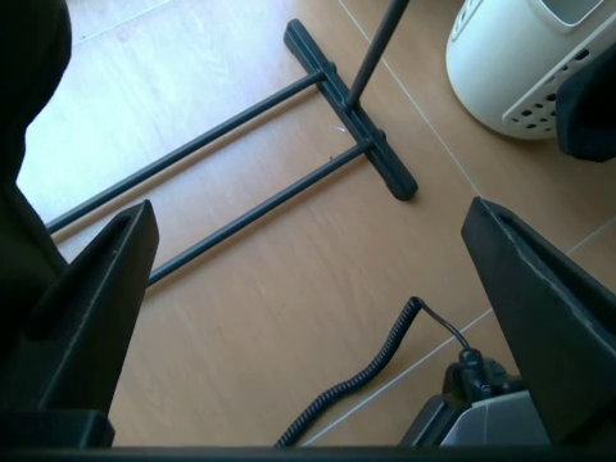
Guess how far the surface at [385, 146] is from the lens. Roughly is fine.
77 cm.

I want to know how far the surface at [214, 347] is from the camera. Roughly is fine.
67 cm.

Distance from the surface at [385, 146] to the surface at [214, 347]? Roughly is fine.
46 cm.

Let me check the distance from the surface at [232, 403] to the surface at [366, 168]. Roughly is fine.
46 cm.

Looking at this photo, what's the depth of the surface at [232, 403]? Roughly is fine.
65 cm.

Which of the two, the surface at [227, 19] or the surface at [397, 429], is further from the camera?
The surface at [227, 19].

